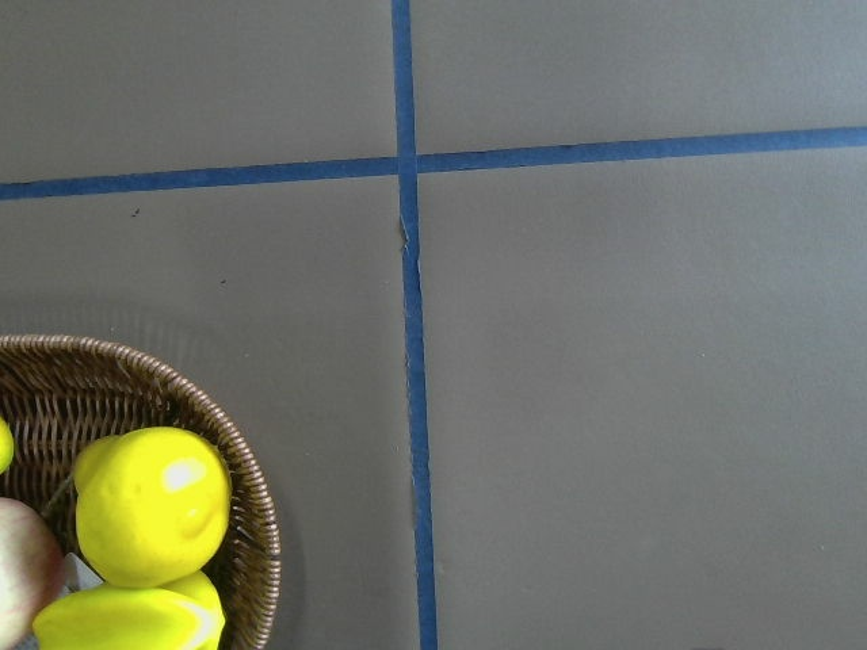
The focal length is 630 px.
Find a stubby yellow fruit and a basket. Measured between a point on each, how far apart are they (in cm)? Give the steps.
Stubby yellow fruit: pixel (155, 488), depth ≈ 29.1 cm
Basket: pixel (73, 392), depth ≈ 35.6 cm
Gap in the image plane ≈ 8.4 cm
Depth gap = 35.6 − 29.1 = 6.5 cm
Total distance = √(gap in the image plane² + depth gap²) = √(8.4² + 6.5²) = 10.6 cm
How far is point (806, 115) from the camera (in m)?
0.333
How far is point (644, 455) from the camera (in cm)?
34.8
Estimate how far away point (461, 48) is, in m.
0.345
